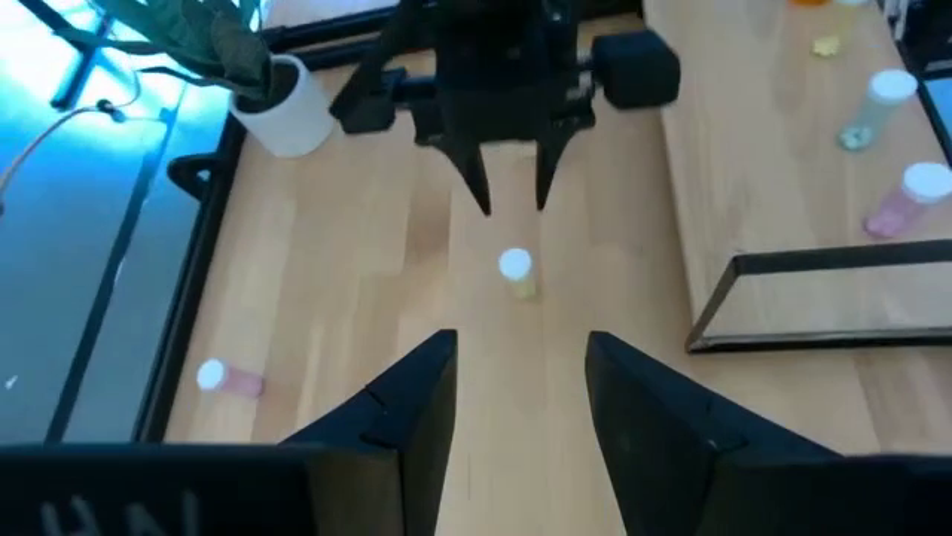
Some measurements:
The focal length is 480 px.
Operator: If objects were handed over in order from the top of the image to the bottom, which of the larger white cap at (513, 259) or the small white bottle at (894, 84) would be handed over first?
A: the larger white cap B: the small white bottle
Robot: B
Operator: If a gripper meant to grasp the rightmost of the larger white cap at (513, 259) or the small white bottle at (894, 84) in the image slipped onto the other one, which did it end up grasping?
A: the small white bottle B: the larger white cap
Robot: B
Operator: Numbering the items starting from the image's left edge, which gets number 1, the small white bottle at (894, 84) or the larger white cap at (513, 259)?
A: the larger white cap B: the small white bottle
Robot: A
